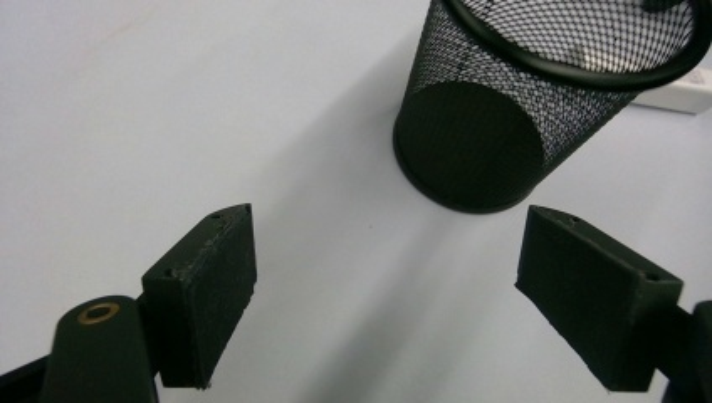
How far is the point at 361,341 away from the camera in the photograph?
160 mm

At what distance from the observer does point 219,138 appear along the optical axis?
0.197 meters

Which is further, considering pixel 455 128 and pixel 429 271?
pixel 429 271

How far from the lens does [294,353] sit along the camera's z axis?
0.156 metres

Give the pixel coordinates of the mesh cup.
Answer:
(511, 108)

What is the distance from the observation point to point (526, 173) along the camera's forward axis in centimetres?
15.2

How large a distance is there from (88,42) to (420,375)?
266 millimetres

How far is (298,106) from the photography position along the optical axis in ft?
0.683

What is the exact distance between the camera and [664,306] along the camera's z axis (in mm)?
64

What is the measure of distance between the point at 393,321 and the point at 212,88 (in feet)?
0.538

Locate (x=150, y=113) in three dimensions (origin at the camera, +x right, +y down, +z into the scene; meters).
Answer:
(-0.115, -0.049, 0.202)

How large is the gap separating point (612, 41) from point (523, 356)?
0.139 metres

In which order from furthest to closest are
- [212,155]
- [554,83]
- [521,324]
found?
[212,155]
[521,324]
[554,83]

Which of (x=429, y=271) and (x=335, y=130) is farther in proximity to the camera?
(x=335, y=130)

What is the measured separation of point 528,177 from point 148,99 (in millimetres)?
204

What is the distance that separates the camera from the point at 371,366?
0.156 meters

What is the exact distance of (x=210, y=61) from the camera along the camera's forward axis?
220mm

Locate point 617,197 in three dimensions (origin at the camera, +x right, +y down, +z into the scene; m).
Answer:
(0.141, -0.002, 0.196)
